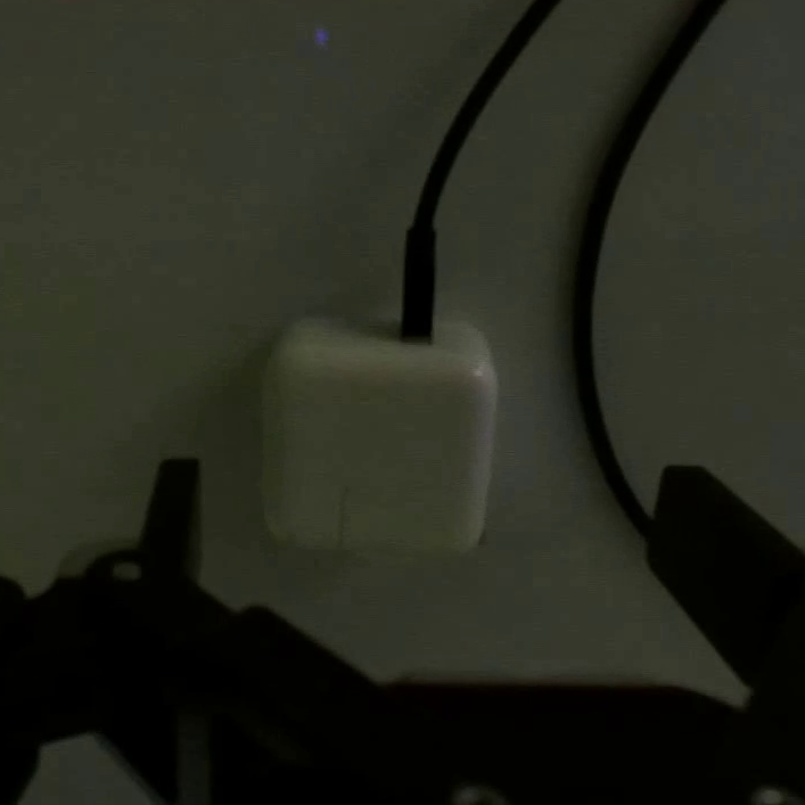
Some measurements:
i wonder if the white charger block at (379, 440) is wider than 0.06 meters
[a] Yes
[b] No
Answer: [b]
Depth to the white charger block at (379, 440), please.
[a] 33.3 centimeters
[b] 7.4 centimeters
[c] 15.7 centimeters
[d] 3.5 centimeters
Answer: [c]
